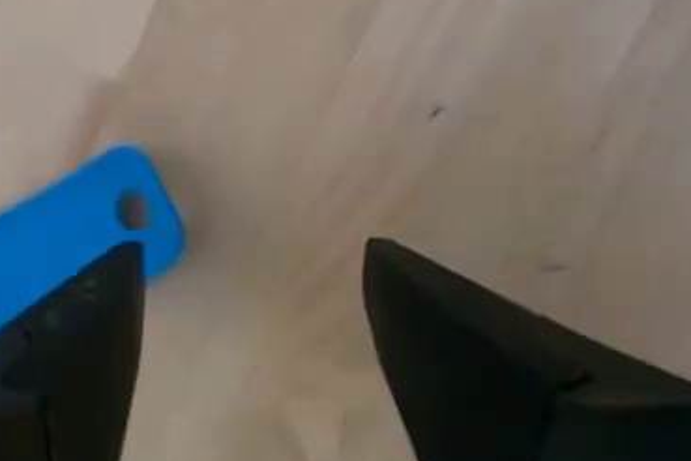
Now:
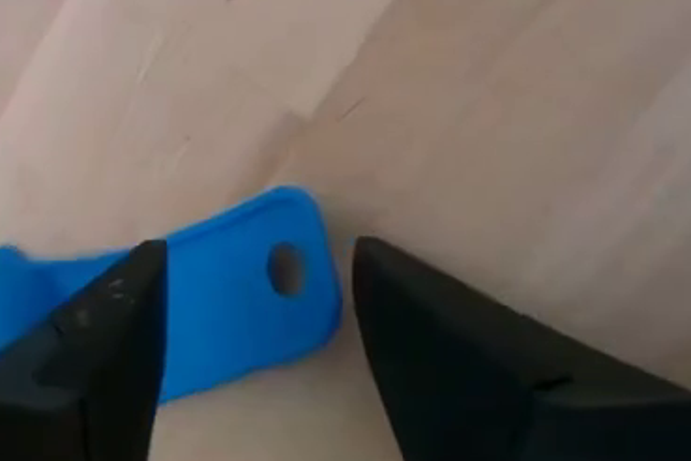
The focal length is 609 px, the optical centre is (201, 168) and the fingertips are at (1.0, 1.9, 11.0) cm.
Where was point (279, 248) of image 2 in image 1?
[123, 195]
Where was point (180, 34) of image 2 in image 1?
out of view
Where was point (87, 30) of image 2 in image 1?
out of view
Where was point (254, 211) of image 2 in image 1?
[94, 170]
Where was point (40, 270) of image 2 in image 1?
out of view
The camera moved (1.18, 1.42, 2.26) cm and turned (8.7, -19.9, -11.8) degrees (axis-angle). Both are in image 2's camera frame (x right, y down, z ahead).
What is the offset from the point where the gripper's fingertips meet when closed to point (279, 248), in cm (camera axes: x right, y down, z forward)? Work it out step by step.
In image 1: (123, 195)
Lens distortion: small
With the camera's turn undone = (123, 195) rotated by (-8.7, 19.9, 11.8) degrees = (323, 296)
Disparity in y = 296 − 248 = 48 px
Pixels from centre = 296 − 168 = 128 px
Depth = (focal length × move down − pixels from centre × move ahead) / disparity = (609 × 1.42 − 128 × 2.26) / 48 = (864.78 − 289.28) / 48 = 575.5 / 48 = 12.0 cm
Right of the camera = (x − centre x) × depth / focal length = (279 − 201) × 12.0 / 609 = 1.5 cm
Down from the camera = (y − centre y) × depth / focal length = (248 − 168) × 12.0 / 609 = 1.6 cm
Offset = (right, down, depth) − fingertips = (1.5, 1.6, 12.0) − (1.0, 1.9, 11.0) = (0.5, -0.3, 1.0) cm
Between the fingers? maybe
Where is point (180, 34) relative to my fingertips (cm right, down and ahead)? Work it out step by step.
In image 1: out of view, so can't triangulate
Depth ≈ 15.7 cm
Right of the camera = (x − centre x) × depth / focal length = (180 − 201) × 15.7 / 609 = -0.5 cm
Down from the camera = (y − centre y) × depth / focal length = (34 − 168) × 15.7 / 609 = -3.5 cm
Offset = (right, down, depth) − fingertips = (-0.5, -3.5, 15.7) − (1.0, 1.9, 11.0) = (-1.5, -5.4, 4.7) cm
Between the fingers? no
